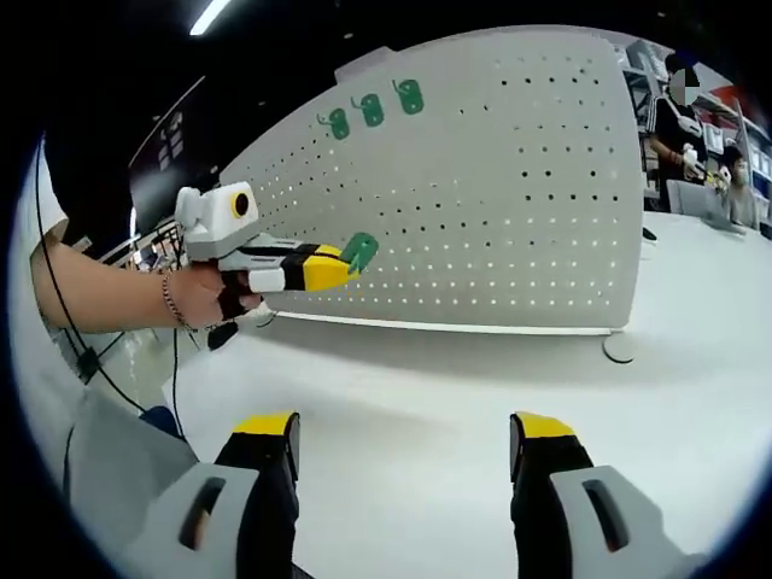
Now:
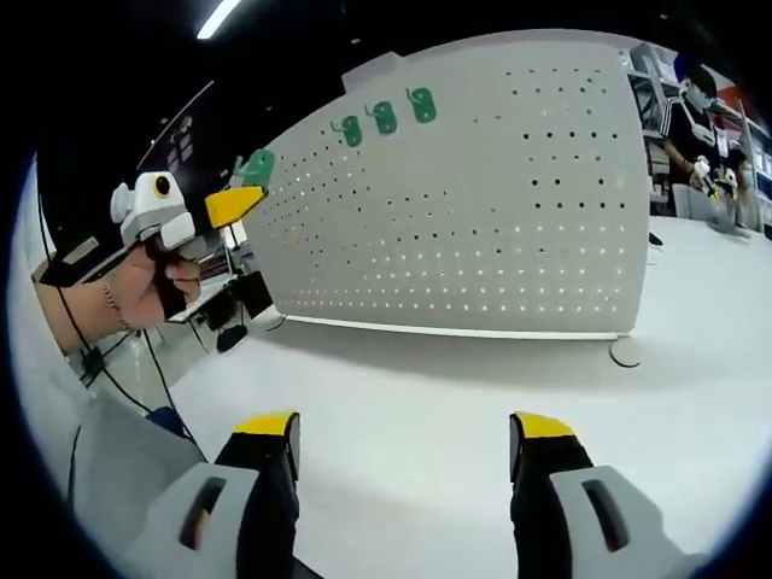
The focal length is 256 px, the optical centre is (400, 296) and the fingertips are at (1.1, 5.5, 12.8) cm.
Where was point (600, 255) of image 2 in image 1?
[592, 247]
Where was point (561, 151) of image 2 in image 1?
[552, 142]
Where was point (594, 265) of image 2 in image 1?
[586, 258]
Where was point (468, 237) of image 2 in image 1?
[457, 229]
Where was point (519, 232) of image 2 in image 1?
[509, 224]
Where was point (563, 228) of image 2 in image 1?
[555, 220]
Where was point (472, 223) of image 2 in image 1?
[461, 216]
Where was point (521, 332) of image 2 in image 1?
[513, 327]
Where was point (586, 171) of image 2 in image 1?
[578, 163]
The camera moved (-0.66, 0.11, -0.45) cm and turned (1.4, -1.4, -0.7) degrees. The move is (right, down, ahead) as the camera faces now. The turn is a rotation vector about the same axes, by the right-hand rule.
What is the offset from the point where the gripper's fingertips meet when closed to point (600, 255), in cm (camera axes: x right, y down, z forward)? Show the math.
In image 1: (592, 247)
Lens distortion: too large to triangulate
Depth ≈ 22.4 cm
Right of the camera ≈ 22.9 cm
Down from the camera ≈ -4.8 cm
Offset = (right, down, depth) - fingertips = (22.9, -4.8, 22.4) - (1.1, 5.5, 12.8) = (21.8, -10.3, 9.6) cm
Between the fingers? no
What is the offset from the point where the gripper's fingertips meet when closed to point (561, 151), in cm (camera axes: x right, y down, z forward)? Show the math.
In image 1: (552, 142)
Lens distortion: too large to triangulate
Depth ≈ 19.3 cm
Right of the camera ≈ 16.6 cm
Down from the camera ≈ -15.0 cm
Offset = (right, down, depth) - fingertips = (16.6, -15.0, 19.3) - (1.1, 5.5, 12.8) = (15.5, -20.5, 6.5) cm
Between the fingers? no
